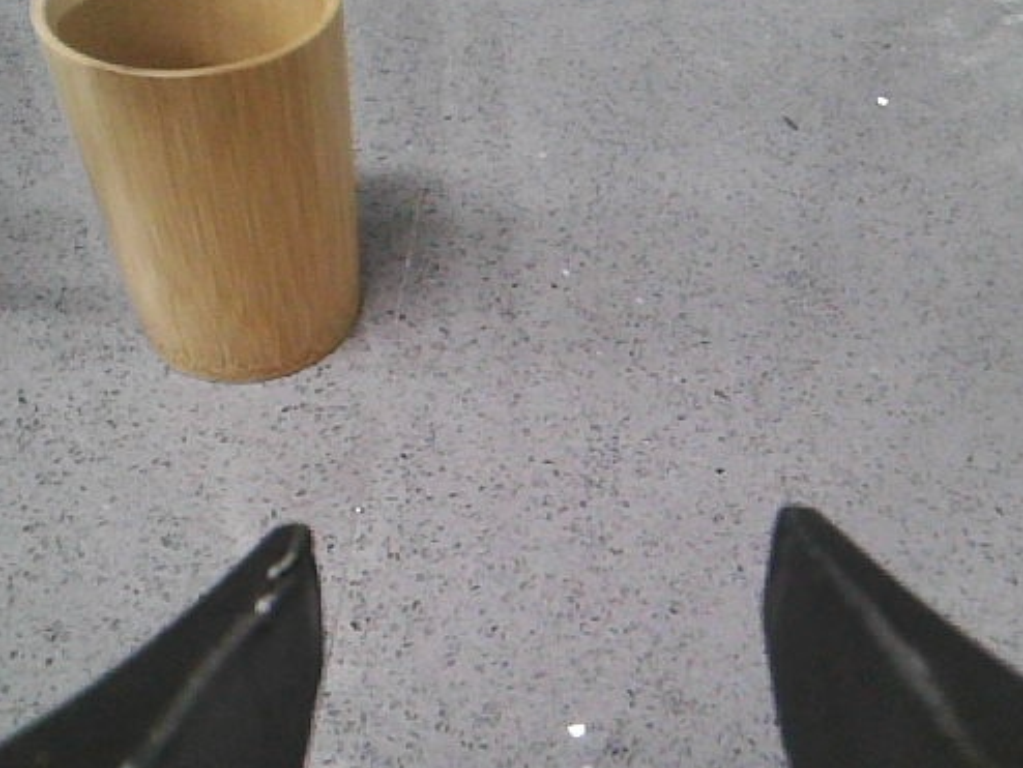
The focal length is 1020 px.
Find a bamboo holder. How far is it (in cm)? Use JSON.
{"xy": [195, 36], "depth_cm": 32.8}
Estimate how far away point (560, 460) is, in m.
0.343
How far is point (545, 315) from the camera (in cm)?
38.8
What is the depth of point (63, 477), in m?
0.324
